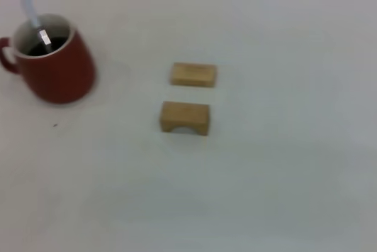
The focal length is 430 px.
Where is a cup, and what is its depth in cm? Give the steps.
Pixel: (57, 65)
Endpoints: (22, 76), (84, 42)
Span in the image = √((84 - 22)² + (76 - 42)²) = 71 px
Real span ≈ 8.6 cm
Depth = focal length × real span / span in the image = 430 × 8.6 / 71 = 52.1 cm
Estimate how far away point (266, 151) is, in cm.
54.0
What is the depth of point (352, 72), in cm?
60.3
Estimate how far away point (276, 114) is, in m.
0.568
